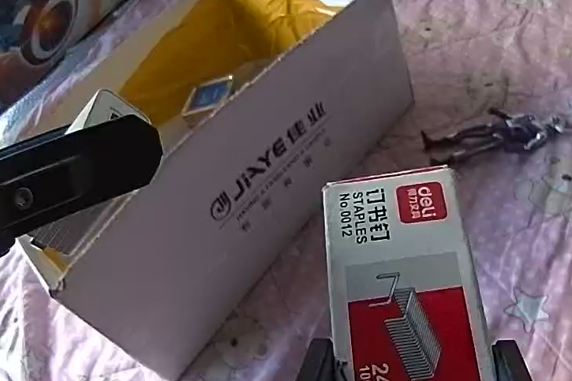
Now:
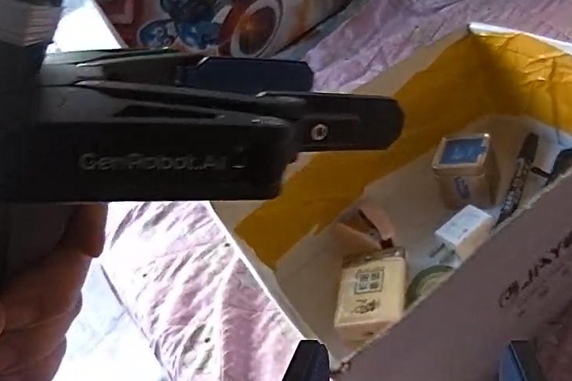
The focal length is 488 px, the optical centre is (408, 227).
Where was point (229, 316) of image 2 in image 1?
[28, 291]
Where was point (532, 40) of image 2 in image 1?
out of view
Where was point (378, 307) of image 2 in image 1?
hidden
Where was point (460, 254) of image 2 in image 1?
hidden
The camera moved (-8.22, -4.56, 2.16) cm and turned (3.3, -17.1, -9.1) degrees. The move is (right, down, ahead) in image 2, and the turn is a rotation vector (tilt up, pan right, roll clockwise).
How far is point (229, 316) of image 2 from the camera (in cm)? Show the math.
Match in image 1: (28, 291)
Lens distortion: too large to triangulate
Depth by eye ≈ 41.6 cm
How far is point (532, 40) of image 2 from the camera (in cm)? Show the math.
Match in image 1: out of view, so can't triangulate
Depth by eye ≈ 39.7 cm
